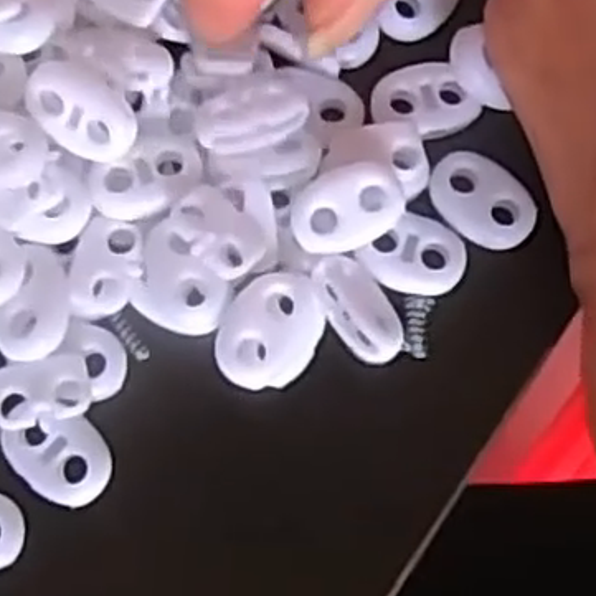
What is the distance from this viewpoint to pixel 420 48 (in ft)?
0.75

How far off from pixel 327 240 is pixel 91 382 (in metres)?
0.05

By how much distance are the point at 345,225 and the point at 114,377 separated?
0.174 ft

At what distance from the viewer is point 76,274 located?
214mm

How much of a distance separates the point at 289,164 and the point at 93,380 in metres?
0.06

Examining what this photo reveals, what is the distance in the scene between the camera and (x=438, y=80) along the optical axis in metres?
0.23

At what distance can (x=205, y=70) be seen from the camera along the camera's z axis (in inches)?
8.58

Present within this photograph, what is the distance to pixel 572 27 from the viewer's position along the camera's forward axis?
18.5cm

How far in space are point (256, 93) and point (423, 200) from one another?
0.130ft

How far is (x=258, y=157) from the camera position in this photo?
0.696ft

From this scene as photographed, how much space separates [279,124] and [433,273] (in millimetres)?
42

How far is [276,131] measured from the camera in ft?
0.69

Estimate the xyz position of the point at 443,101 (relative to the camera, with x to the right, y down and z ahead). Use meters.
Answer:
(0.030, -0.040, 0.224)

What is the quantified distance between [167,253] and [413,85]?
0.06m

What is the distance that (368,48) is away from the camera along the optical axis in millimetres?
229

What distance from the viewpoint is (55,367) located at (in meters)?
0.21

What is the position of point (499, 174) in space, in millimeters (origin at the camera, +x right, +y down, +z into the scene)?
(40, -25, 221)

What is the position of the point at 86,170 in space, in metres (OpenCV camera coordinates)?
(-0.041, -0.025, 0.213)
